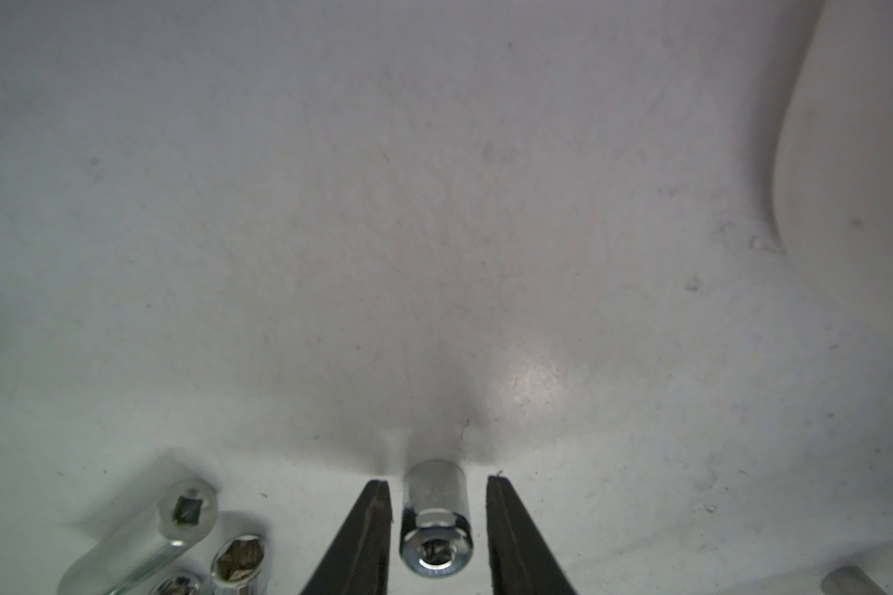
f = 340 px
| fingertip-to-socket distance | 9 millimeters |
